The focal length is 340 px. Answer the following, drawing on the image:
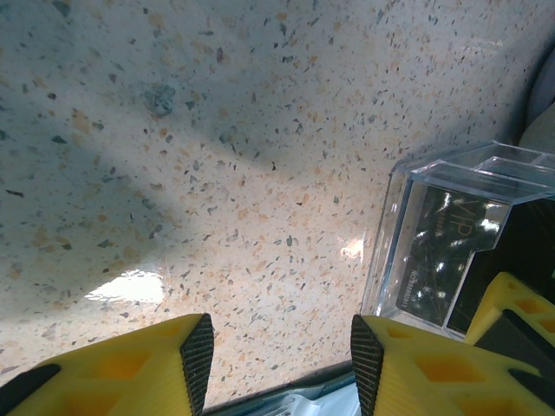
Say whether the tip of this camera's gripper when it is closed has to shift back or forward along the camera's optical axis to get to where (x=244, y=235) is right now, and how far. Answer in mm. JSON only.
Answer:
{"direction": "forward", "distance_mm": 26}

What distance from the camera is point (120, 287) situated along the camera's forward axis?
9.9cm

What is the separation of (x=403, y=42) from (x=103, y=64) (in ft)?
0.344

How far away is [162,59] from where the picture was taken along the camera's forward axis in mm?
80

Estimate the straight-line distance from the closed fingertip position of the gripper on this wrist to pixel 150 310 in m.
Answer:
0.045

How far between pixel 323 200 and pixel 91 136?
0.283 ft

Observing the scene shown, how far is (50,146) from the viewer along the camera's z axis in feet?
0.244

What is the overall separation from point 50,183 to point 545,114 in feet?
0.780

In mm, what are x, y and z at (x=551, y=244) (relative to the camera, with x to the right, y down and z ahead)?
(116, 16, 141)

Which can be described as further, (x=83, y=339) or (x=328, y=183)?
(x=328, y=183)

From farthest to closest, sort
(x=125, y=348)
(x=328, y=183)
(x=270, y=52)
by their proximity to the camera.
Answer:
(x=328, y=183)
(x=270, y=52)
(x=125, y=348)

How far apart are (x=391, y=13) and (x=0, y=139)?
0.395ft

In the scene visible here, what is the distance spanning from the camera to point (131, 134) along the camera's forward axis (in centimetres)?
8.3

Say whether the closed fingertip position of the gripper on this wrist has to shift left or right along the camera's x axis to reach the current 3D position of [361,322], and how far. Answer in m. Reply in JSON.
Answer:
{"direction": "right", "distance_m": 0.020}

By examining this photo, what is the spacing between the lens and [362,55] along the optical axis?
11.7 centimetres

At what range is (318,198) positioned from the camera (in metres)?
0.134

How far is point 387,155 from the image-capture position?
0.149 metres

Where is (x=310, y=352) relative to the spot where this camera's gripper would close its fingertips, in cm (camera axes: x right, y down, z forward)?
(1.6, 4.4, 8.9)

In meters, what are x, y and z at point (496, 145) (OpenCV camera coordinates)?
(0.135, -0.039, 0.207)

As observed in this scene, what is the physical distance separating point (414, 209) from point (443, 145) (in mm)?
41

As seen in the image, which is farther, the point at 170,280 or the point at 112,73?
the point at 170,280

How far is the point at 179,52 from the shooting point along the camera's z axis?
0.269ft

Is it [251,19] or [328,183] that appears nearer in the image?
[251,19]

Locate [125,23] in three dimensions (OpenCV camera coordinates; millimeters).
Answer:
(-33, -40, 73)

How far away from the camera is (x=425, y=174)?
0.502ft

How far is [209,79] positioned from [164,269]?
58 millimetres

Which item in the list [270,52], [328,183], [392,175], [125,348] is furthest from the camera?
[392,175]
